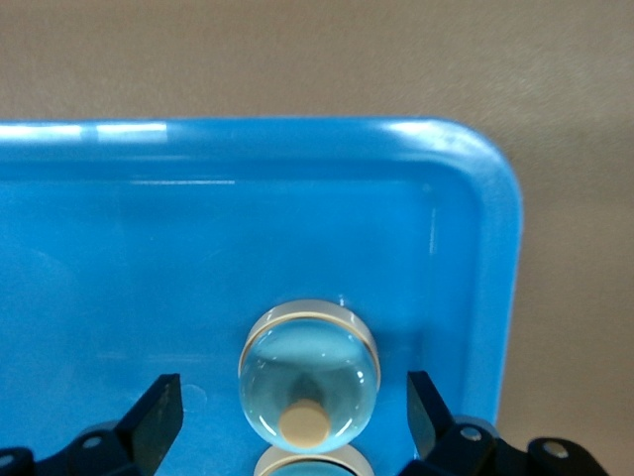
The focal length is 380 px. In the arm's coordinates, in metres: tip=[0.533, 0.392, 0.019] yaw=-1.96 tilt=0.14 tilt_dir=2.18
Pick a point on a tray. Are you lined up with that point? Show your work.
Tray: pixel (153, 235)
Going straight down, the gripper lands at: (294, 379)
Offset right in the image ≈ -0.064 m
Offset up in the image ≈ 0.059 m
Image right, in the arm's axes = (cos(yaw), sin(yaw)) = (cos(-1.96), sin(-1.96)) = (-0.379, -0.925)
Image up, in the arm's axes = (-sin(yaw), cos(yaw)) = (0.925, -0.379)
Move = offset right · image right + offset up · image up = -0.064 · (-0.379, -0.925) + 0.059 · (0.925, -0.379) = (0.079, 0.037) m
New position = tip + move = (0.533, 0.392) + (0.079, 0.037) = (0.612, 0.429) m
Distance to move = √(0.079² + 0.037²) = 0.087 m
Lined up (within 0.02 m)? 0.087 ≥ 0.02, so no
